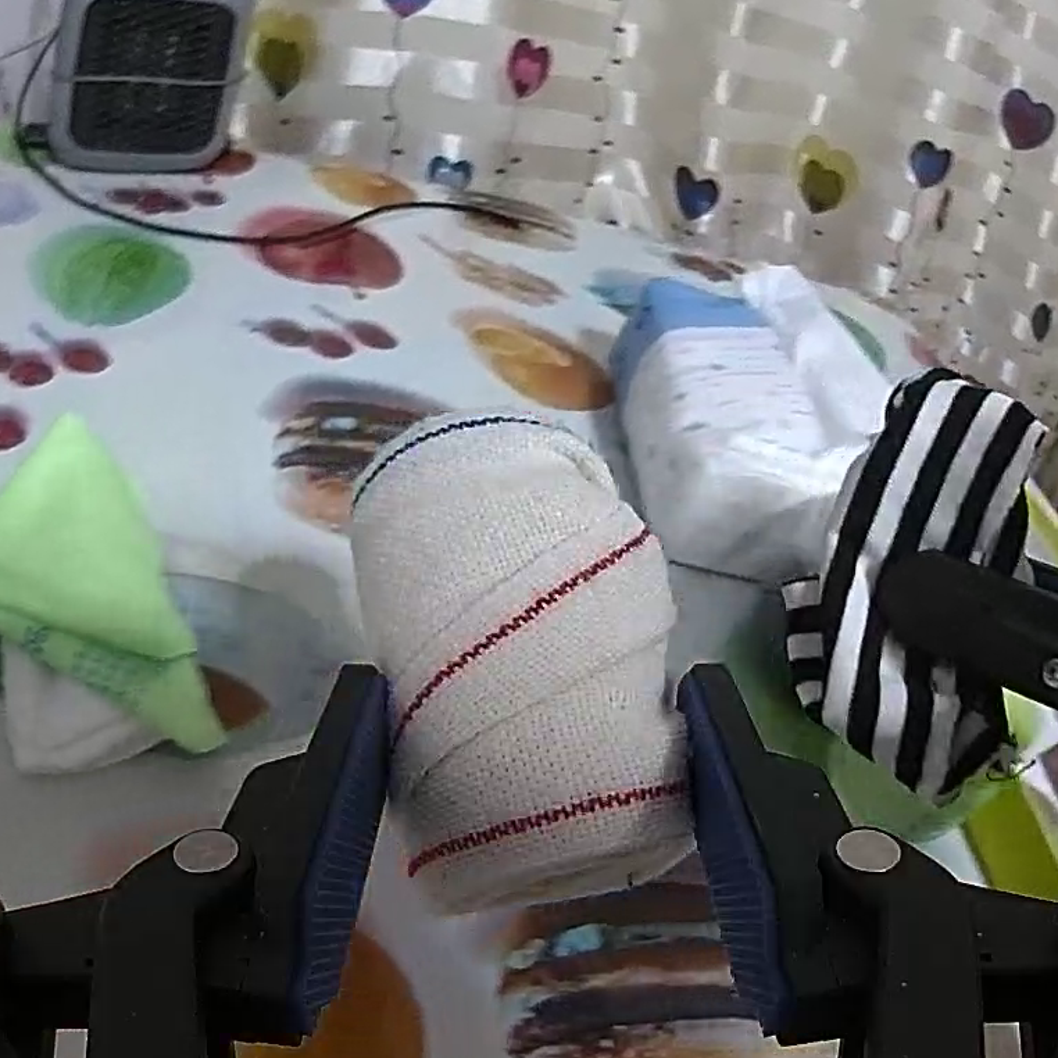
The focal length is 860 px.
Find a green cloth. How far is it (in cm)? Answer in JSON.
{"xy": [63, 572], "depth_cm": 21.0}
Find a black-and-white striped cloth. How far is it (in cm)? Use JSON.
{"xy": [950, 458], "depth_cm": 14.6}
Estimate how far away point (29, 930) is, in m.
0.065
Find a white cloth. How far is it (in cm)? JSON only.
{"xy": [518, 610], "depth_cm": 11.2}
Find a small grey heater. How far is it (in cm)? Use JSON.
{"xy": [149, 52], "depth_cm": 41.8}
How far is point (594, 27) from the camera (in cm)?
65.1
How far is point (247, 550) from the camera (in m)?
0.275
